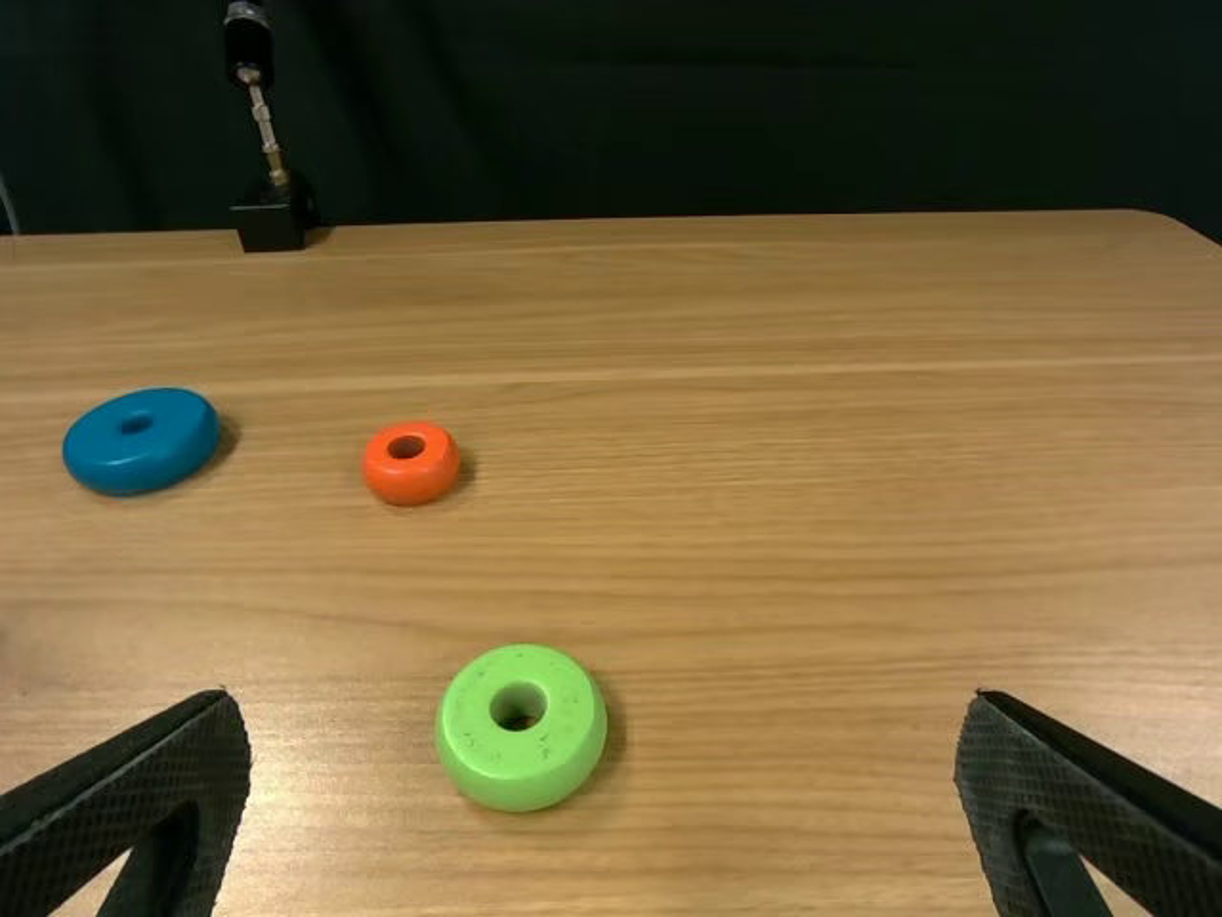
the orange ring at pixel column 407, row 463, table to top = 2 cm
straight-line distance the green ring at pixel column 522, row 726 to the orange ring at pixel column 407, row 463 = 13 cm
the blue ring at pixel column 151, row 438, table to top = 2 cm
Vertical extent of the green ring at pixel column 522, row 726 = 2 cm
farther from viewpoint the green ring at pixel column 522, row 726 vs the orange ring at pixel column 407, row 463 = The orange ring
